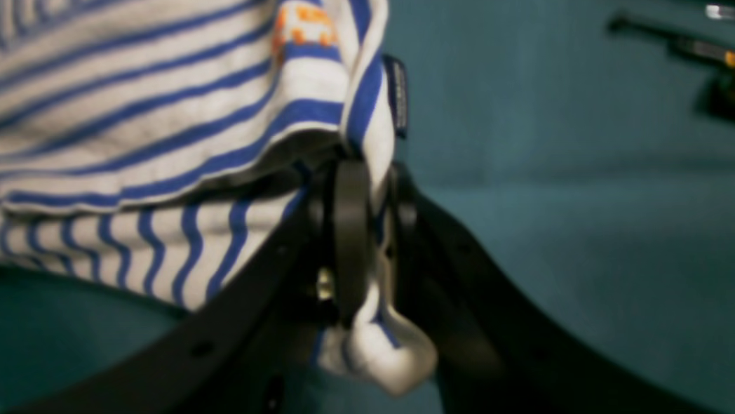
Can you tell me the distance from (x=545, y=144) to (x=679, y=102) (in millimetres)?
50

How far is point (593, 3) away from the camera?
147 mm

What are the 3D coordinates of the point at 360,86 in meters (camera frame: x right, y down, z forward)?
(-0.002, -0.035, 0.112)

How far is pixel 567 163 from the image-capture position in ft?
0.507

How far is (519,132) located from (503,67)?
27mm

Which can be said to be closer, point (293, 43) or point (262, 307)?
point (262, 307)

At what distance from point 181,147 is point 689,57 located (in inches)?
7.65

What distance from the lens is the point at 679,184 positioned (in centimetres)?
14.7

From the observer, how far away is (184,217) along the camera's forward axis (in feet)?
0.476

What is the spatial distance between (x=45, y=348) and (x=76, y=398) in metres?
0.216

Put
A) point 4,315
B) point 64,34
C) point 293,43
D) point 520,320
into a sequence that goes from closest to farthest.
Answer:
point 520,320 → point 293,43 → point 64,34 → point 4,315

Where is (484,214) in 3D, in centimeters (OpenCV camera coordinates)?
(5.0, 0.3, 16.3)

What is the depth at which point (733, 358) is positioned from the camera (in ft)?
0.489

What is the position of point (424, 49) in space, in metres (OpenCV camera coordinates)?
(0.024, -0.066, 0.162)

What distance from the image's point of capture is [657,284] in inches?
5.99

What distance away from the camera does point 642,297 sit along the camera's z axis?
154 millimetres

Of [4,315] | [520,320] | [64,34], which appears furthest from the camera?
[4,315]

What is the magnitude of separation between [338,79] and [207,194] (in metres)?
0.069

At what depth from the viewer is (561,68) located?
5.97 inches

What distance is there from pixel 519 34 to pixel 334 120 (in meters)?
0.093

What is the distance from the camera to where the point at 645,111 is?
147mm

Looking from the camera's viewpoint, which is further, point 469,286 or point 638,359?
point 638,359

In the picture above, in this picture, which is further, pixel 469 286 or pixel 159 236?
pixel 159 236
